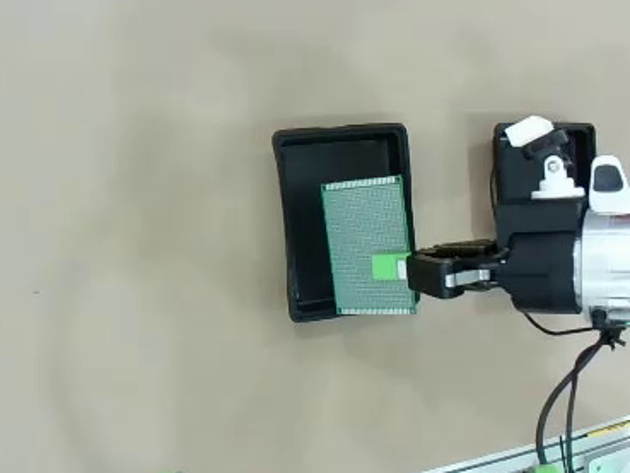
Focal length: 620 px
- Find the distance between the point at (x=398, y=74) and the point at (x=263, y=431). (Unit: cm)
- Around 41.1 cm
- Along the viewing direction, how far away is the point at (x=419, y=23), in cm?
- Around 64.7 cm
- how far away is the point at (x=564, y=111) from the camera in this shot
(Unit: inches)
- Around 27.2 in
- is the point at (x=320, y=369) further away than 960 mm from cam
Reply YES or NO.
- NO
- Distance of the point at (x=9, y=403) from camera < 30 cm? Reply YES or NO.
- NO
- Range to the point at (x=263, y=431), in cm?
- Around 63.9 cm
